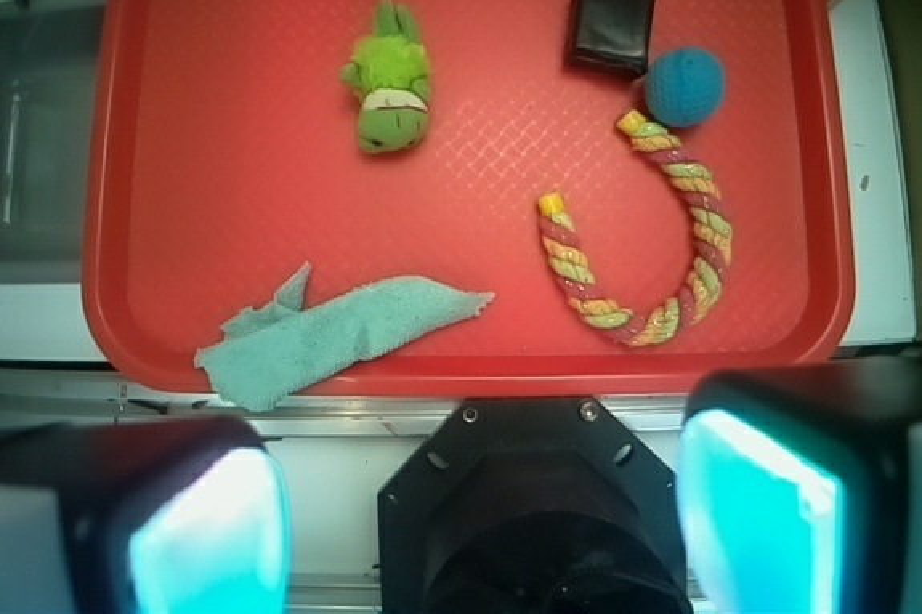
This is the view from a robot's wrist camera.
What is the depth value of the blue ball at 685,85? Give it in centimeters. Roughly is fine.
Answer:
27cm.
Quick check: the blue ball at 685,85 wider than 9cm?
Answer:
No.
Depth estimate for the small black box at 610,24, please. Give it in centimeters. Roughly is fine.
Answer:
28cm.
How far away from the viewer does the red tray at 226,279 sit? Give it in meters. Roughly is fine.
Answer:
0.28m.
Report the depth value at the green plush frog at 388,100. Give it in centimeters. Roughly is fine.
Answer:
27cm.
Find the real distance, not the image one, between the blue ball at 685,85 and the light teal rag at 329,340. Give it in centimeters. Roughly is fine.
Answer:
22cm.
